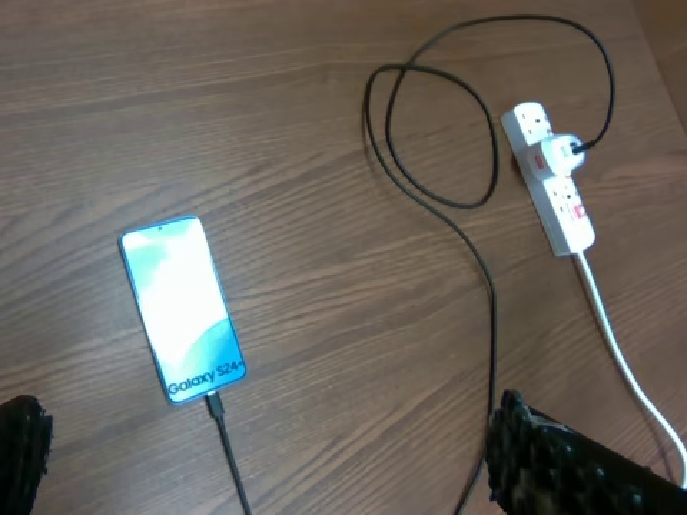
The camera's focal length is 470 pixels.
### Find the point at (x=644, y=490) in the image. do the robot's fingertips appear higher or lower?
Higher

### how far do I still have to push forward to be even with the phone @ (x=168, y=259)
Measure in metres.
Around 0.306 metres

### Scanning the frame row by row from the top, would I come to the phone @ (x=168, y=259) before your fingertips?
Yes

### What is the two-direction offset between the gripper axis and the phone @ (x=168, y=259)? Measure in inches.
Left: 3.8 inches, down: 4.5 inches

